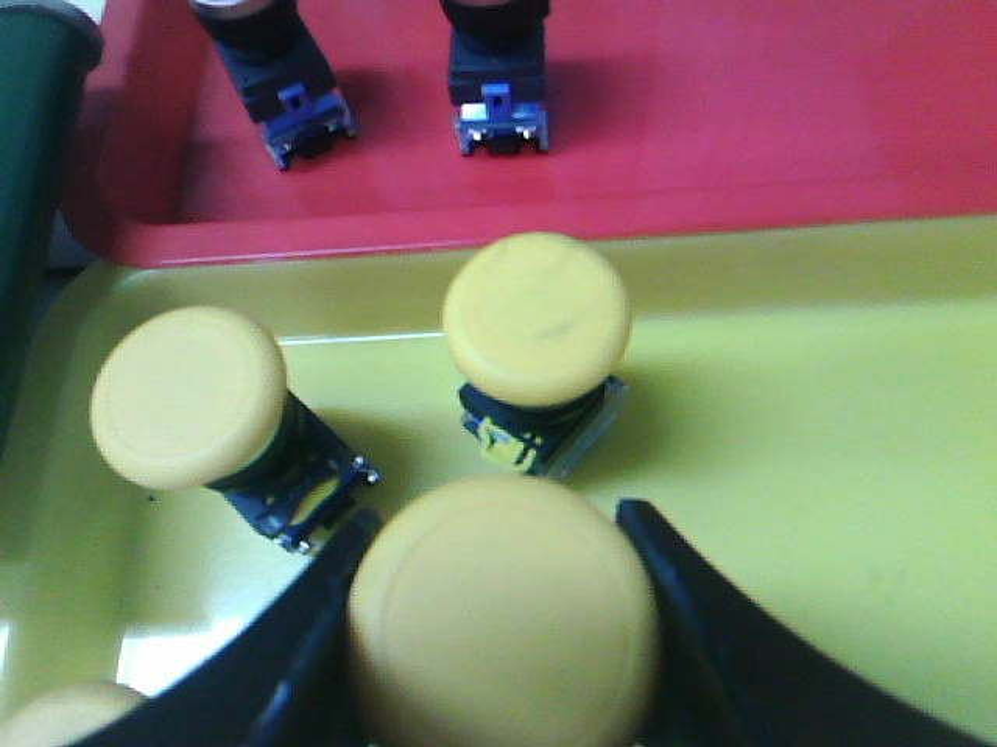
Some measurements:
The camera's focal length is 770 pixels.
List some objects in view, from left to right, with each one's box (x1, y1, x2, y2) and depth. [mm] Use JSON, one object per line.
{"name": "yellow plastic tray", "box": [0, 218, 997, 741], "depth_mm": 218}
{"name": "red plastic tray", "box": [65, 0, 997, 266], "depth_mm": 260}

